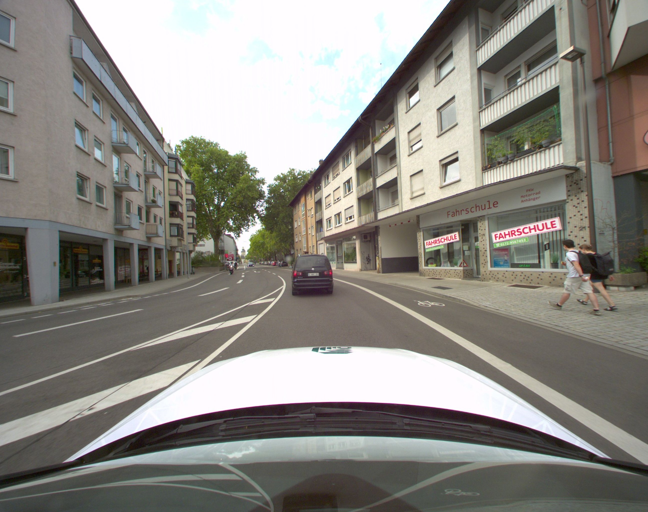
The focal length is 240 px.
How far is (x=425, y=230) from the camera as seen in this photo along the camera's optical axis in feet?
48.7

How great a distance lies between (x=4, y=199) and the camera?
9.94 m

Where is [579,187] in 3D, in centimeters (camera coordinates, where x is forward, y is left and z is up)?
(776, -804, 211)

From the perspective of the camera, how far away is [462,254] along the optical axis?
13029 mm

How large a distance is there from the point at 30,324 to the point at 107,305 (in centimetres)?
357

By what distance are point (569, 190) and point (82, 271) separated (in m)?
29.0

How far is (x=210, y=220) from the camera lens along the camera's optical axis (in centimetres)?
5563

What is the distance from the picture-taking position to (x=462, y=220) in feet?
40.2

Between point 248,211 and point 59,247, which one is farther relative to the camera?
point 248,211

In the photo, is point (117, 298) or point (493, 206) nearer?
point (493, 206)

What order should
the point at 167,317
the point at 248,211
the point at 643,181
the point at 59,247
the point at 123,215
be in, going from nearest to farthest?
1. the point at 167,317
2. the point at 643,181
3. the point at 59,247
4. the point at 123,215
5. the point at 248,211

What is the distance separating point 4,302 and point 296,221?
126 ft

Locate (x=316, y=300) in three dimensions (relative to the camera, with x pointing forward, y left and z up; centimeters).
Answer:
(890, 44, -167)

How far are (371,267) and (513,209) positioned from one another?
13.8 metres

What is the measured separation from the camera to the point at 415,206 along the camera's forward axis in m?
15.1

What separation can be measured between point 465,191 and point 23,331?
589 inches

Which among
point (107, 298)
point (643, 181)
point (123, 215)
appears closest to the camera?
point (643, 181)

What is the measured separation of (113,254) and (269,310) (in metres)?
15.8

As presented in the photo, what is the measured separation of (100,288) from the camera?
768 inches

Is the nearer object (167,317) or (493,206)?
(167,317)

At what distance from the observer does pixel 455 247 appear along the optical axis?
13431 mm

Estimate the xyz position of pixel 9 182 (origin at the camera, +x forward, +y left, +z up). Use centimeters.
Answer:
(1004, 1321, 295)

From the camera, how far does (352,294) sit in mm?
9985
